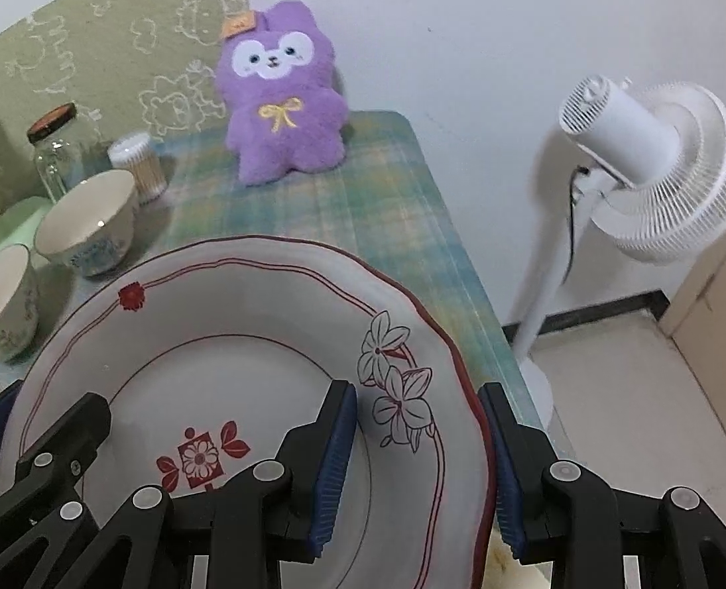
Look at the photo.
How far away does the surface at column 284, row 304 sit from the point where this was shot? About 14.3 centimeters.
How far do you reckon the surface at column 696, row 455 is from the surface at column 411, row 566? Around 119.5 centimeters, point to point.
Estimate the distance from the camera to the surface at column 412, row 50. Estimated at 47.2 centimeters.
Please give distance of the surface at column 467, row 273 from the surface at column 412, row 50. I get 34.7 centimeters.
I want the one farther from the camera, the surface at column 696, row 455 or the surface at column 467, row 273. The surface at column 696, row 455 is farther.
What's the z-distance of the surface at column 355, row 402 from the camera? I'd estimate 11.9 centimeters.
Tell me how far into the scene the surface at column 514, row 248 sits, measured from the camera. The depth is 79.1 centimeters.
What's the depth to the surface at column 411, row 566? 8.4 centimeters, roughly.
